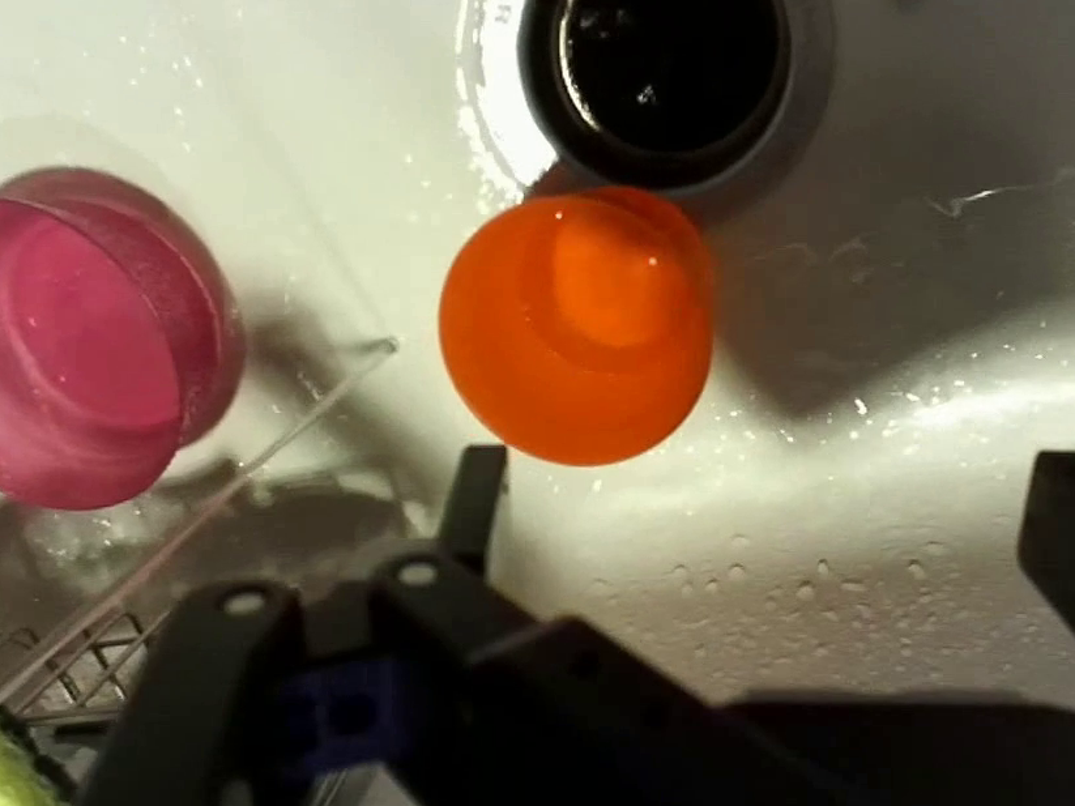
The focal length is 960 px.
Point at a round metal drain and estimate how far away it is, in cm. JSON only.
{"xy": [649, 79], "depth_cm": 31.6}
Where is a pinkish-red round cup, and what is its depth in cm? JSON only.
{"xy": [58, 324], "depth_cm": 38.9}
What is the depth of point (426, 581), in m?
0.114
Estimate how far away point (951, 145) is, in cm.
29.8
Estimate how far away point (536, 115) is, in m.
0.325
